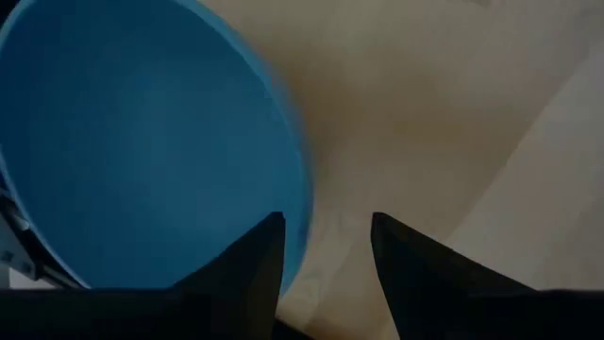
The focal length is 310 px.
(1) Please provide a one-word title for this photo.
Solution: Manipulation
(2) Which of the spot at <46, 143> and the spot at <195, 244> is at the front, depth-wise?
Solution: the spot at <46, 143>
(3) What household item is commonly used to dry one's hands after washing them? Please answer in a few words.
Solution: A hand towel
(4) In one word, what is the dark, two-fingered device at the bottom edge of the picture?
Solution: Gripper
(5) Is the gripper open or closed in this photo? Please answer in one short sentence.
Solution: The gripper is open.
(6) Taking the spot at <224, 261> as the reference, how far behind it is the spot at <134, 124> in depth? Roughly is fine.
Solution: 0.10 meters
